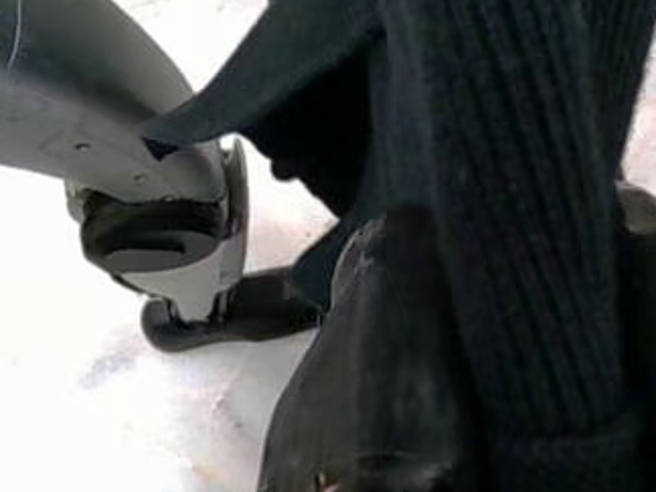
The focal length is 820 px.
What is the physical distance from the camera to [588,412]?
2.33 inches

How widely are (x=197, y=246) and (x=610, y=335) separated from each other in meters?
0.444

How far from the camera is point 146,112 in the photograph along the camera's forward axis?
382 mm

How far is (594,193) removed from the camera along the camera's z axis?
5.8 centimetres

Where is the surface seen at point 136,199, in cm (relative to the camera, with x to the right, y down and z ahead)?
(-9.9, -2.4, 45.0)

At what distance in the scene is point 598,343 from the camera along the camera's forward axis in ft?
0.194

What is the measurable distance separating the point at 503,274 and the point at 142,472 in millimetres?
749

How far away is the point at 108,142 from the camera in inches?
14.98

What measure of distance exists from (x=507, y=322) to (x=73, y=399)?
0.781 metres

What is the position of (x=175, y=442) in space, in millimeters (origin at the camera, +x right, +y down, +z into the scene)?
(-137, 179, 763)

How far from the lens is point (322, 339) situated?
7.0cm

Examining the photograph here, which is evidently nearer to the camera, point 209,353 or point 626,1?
point 626,1

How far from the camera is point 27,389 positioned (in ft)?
2.616

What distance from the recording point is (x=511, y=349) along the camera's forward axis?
6.0 cm

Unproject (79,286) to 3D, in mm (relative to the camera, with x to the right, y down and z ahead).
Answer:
(-235, 40, 826)

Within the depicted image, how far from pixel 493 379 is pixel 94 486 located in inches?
29.94

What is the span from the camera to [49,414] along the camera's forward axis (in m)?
0.786

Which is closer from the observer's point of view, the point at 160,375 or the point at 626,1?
the point at 626,1

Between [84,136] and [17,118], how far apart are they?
3.5 cm
